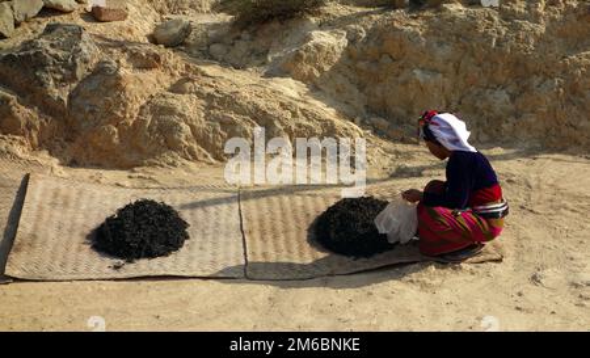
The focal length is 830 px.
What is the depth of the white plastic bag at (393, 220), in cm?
558.2
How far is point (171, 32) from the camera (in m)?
8.04
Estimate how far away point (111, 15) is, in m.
7.95
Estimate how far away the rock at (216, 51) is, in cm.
796.1
